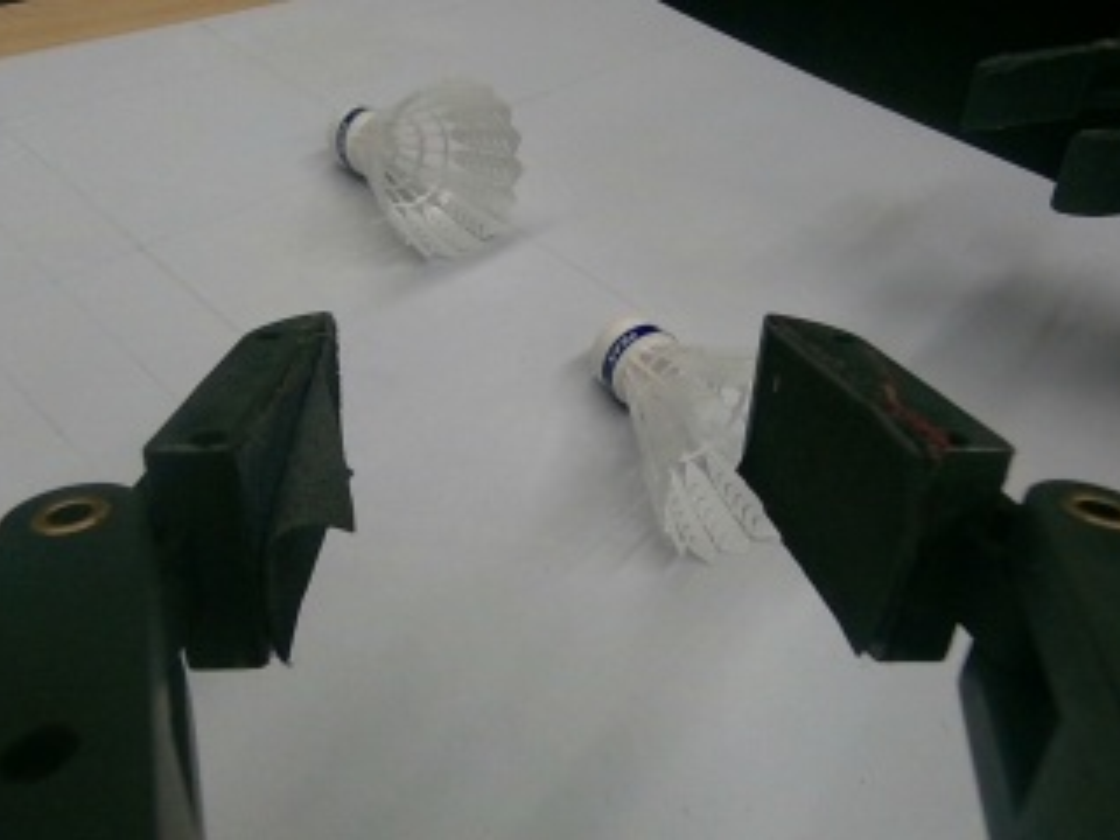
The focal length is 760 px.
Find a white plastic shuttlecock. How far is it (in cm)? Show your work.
Position in the image: (432, 148)
Edge pixels: (413, 95), (459, 253)
Apparent span = √((459 − 413)² + (253 − 95)²) = 165 px
True span ≈ 5.8 cm
Distance = focal length × true span ÷ apparent span = 760 × 5.8 ÷ 165 = 26.7 cm
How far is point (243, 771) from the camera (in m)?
0.16
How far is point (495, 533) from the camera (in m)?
0.21
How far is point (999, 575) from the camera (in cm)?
7.5
